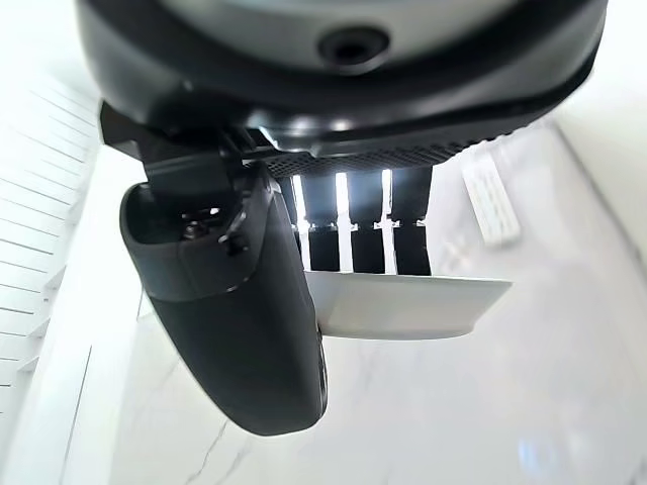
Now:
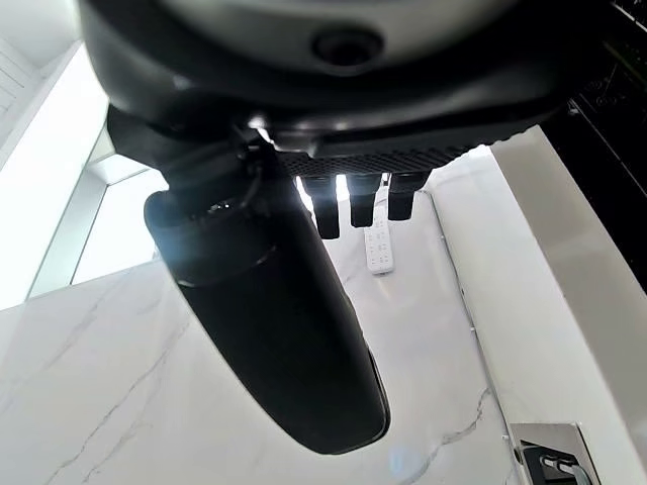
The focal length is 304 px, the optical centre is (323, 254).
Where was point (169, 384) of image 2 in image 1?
hidden
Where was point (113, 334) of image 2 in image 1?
hidden
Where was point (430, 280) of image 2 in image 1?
[583, 241]
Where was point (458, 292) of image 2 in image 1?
[634, 252]
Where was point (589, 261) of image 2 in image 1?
out of view
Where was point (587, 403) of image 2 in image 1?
out of view
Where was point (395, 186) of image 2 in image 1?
moved
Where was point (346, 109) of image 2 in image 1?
on the gripper
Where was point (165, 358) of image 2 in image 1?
hidden
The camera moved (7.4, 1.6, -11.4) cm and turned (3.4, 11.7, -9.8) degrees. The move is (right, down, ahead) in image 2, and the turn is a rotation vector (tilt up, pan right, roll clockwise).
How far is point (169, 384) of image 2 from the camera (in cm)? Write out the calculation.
Match in image 1: hidden, so can't triangulate
Depth: about 83.3 cm
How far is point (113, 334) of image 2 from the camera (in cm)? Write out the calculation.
Match in image 1: hidden, so can't triangulate
Depth: about 101.7 cm
